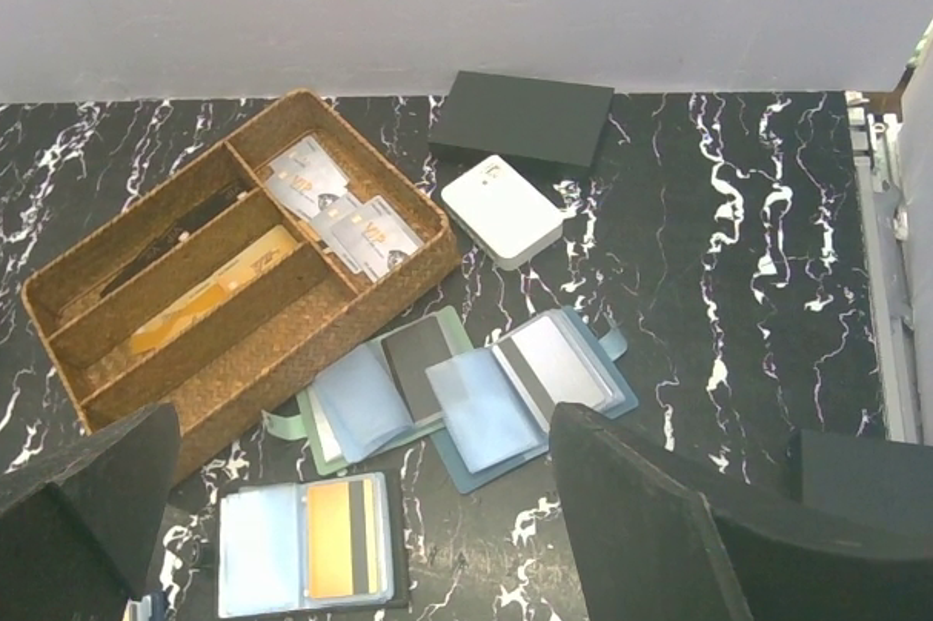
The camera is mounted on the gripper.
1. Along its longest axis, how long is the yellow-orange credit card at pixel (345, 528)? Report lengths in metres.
0.086 m
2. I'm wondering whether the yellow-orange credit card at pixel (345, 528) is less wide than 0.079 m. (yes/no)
Yes
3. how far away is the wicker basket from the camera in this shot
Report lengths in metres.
0.621 m
